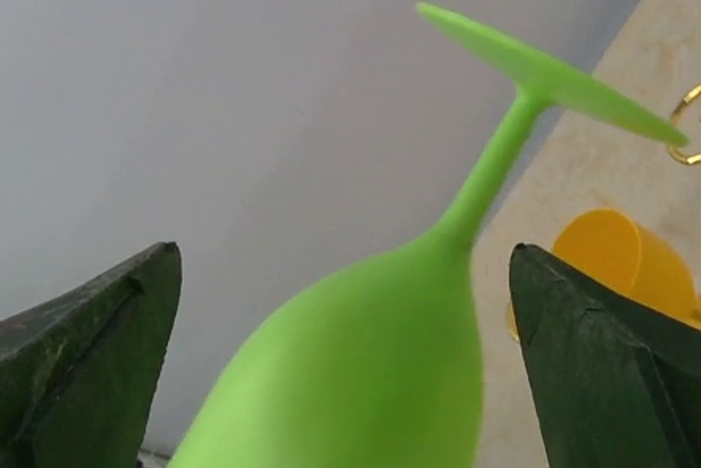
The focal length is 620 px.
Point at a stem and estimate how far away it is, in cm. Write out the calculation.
Position in the image: (460, 222)
Endpoints: (452, 238), (540, 97)
Apparent size = sqrt((540 - 452)**2 + (238 - 97)**2) = 166 px
True size ~ 4.5 cm
Depth = focal length * true size / apparent size = 620 * 4.5 / 166 = 16.8 cm
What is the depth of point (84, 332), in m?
0.094
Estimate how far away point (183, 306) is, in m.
0.857
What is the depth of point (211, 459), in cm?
17.4
